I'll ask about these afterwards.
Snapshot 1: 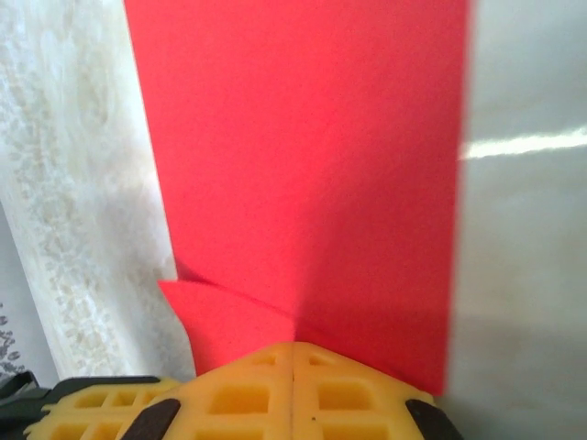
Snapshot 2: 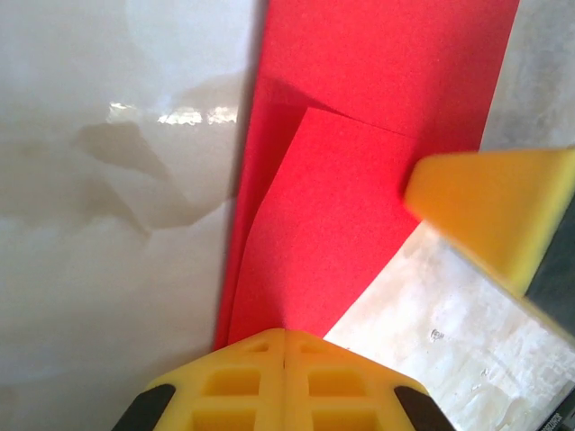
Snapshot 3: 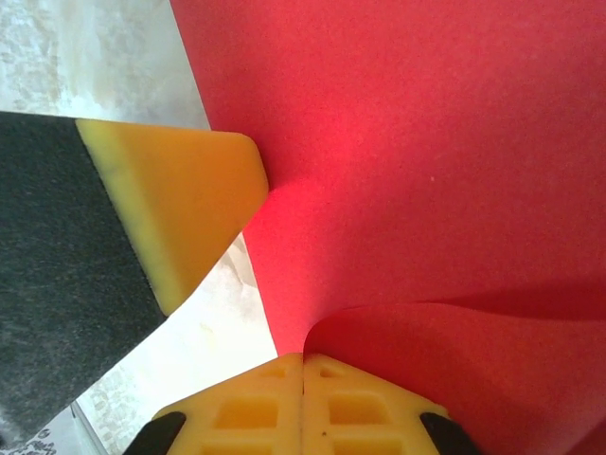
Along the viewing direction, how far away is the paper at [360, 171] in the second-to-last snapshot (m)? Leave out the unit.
0.093
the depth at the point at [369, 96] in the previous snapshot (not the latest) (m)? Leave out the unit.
0.089
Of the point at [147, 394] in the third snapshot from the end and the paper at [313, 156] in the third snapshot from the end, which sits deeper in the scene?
point at [147, 394] in the third snapshot from the end
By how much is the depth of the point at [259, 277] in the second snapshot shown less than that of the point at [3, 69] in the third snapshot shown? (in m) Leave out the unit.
0.220
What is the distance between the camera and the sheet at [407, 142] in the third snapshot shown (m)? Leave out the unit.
0.062
